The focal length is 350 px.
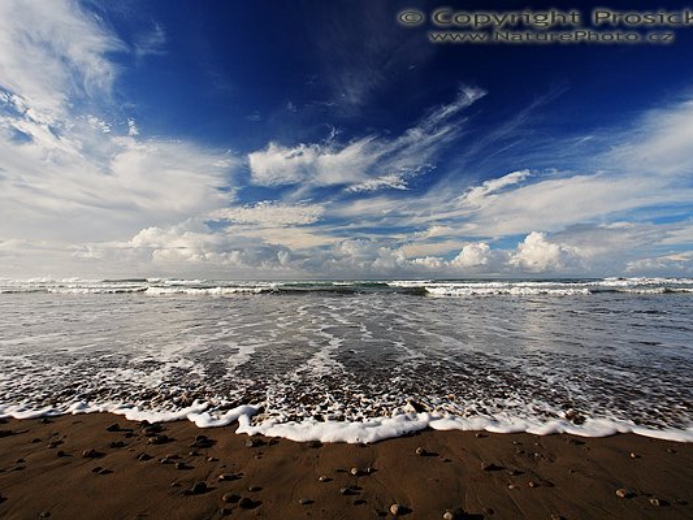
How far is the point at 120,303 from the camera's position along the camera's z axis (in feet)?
86.6

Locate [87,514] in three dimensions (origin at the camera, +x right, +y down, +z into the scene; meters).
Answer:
(-2.52, 2.48, 3.36)

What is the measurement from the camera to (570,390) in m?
6.84

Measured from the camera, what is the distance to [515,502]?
355 cm

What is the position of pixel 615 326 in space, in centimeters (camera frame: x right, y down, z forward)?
(1124, 283, 1495)

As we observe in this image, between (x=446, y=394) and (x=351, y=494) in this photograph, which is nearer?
(x=351, y=494)

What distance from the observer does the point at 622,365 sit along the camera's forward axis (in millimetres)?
8602

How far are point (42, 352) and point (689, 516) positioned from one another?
43.4 feet

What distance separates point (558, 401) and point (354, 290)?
37.2 m

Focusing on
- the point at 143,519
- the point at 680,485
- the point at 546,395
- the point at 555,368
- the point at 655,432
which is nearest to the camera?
the point at 143,519

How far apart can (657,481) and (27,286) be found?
6751 cm

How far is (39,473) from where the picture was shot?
399 centimetres

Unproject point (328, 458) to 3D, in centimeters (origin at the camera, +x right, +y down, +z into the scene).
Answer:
(-23, 247, 436)

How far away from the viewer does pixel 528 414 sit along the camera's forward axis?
5.70 metres

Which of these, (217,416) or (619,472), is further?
(217,416)

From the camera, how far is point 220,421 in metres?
5.37

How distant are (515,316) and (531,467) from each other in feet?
52.5

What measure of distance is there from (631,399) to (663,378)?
6.49ft

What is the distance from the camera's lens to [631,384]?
7195 millimetres

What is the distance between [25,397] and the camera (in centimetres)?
631

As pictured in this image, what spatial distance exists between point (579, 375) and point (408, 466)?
570 centimetres

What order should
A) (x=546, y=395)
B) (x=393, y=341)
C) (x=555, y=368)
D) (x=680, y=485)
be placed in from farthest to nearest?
(x=393, y=341), (x=555, y=368), (x=546, y=395), (x=680, y=485)

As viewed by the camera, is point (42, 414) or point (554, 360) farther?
point (554, 360)
